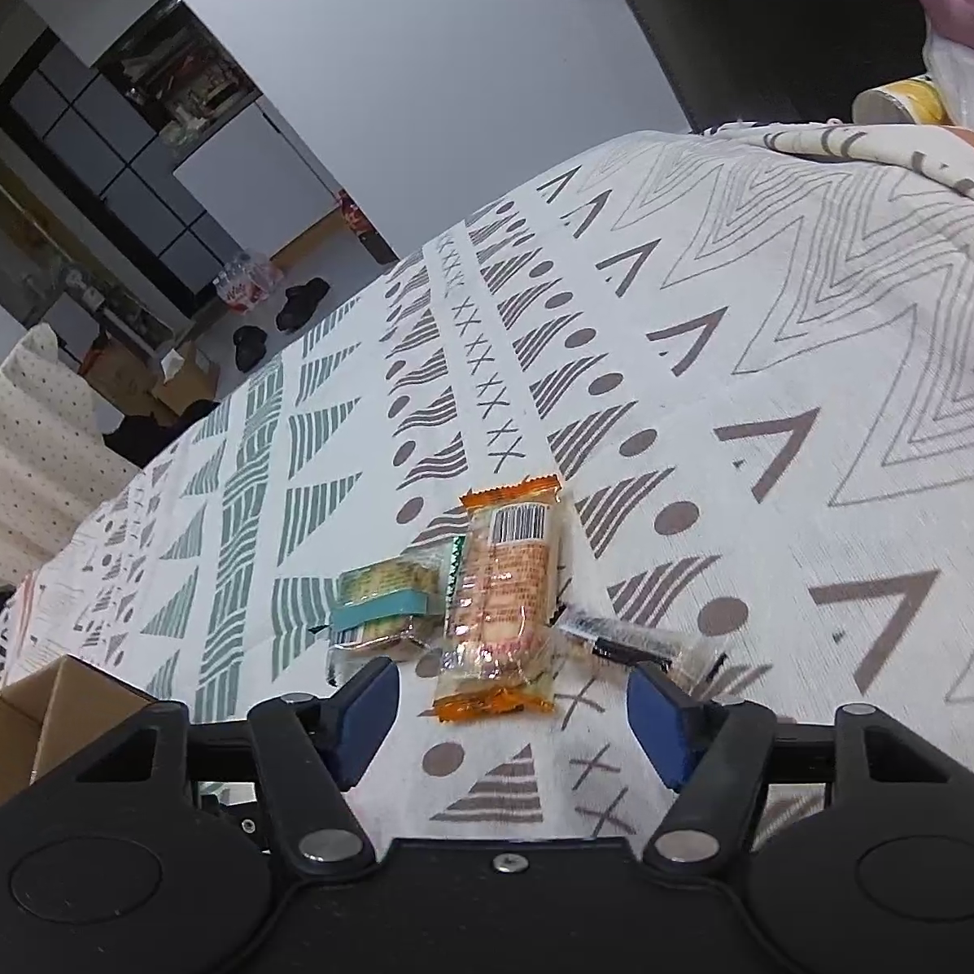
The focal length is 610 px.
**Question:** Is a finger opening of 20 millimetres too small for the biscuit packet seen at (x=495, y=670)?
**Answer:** Yes

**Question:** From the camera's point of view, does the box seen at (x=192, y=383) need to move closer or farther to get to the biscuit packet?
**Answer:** closer

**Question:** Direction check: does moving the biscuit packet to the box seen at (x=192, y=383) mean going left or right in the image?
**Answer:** left

